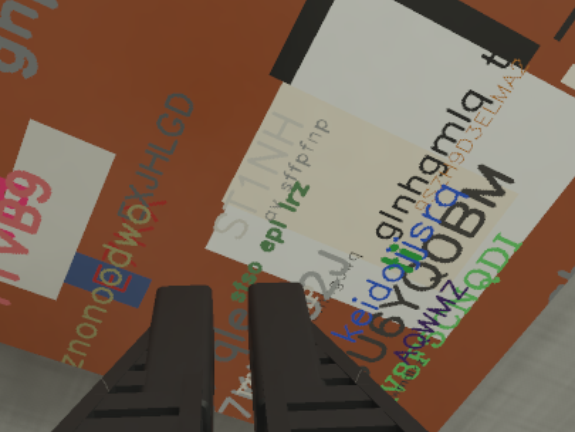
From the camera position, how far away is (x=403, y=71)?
13.0cm

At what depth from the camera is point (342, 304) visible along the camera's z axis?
6.25 inches

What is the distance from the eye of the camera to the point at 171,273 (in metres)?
0.15

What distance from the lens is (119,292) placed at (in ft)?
0.49

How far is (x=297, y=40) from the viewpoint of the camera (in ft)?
0.40

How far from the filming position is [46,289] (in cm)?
14.6

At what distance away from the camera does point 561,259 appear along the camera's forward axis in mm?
160

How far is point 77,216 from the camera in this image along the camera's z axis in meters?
0.14
